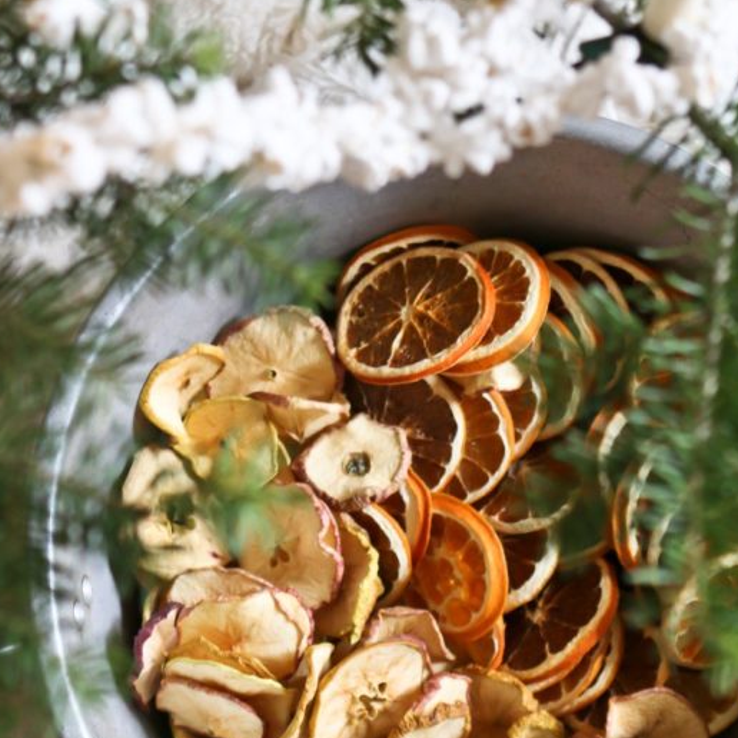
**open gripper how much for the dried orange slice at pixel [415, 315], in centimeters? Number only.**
5.5

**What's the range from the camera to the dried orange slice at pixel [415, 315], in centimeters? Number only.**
98.0

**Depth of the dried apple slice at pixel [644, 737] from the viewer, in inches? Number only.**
38.9

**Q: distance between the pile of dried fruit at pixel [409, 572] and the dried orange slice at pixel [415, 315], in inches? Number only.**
4.5

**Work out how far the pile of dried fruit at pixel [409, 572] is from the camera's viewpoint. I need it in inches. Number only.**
39.0

